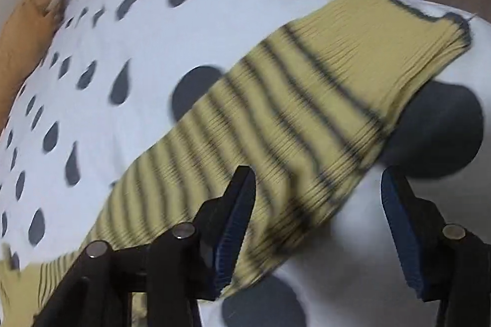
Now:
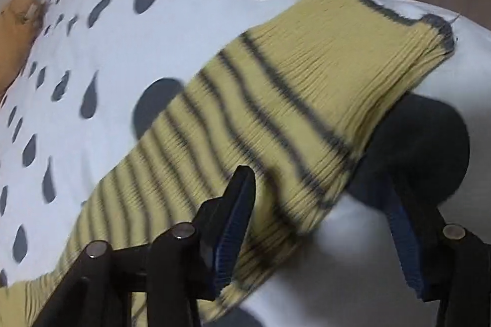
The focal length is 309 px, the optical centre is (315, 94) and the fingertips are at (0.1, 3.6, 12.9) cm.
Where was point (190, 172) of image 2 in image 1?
[231, 149]
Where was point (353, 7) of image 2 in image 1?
[383, 5]
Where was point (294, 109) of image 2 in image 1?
[333, 91]
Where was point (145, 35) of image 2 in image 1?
[180, 27]
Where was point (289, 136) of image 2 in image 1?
[329, 113]
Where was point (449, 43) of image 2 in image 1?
[468, 38]
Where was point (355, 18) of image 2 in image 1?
[385, 15]
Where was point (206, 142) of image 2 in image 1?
[249, 121]
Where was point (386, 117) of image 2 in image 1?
[412, 99]
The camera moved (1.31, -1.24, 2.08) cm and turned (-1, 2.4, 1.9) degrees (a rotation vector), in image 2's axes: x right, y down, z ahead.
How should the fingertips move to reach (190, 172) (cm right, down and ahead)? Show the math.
Same point in image 1: (231, 149)
Lens distortion: too large to triangulate
Estimated depth ~ 16.5 cm
Right of the camera ~ -7.3 cm
Down from the camera ~ 4.5 cm
Offset = (right, down, depth) - fingertips = (-7.3, 4.5, 16.5) - (0.1, 3.6, 12.9) = (-7.4, 0.9, 3.6) cm
If I closed now, would that point be between the fingertips? no
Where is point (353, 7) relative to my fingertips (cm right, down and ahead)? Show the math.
Same point in image 1: (383, 5)
Lens distortion: too large to triangulate
Estimated depth ~ 17.0 cm
Right of the camera ~ 2.2 cm
Down from the camera ~ -5.0 cm
Offset = (right, down, depth) - fingertips = (2.2, -5.0, 17.0) - (0.1, 3.6, 12.9) = (2.1, -8.6, 4.1) cm
If I closed now, would that point be between the fingertips? no
